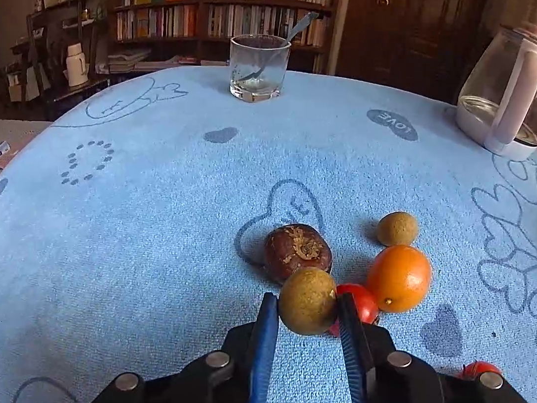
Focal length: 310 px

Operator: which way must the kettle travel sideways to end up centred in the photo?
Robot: Left.
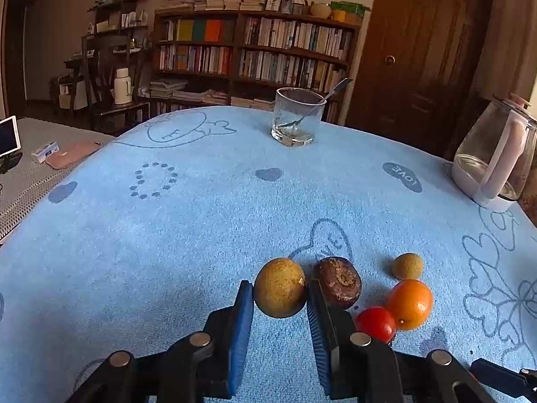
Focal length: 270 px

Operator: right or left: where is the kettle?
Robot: Right.
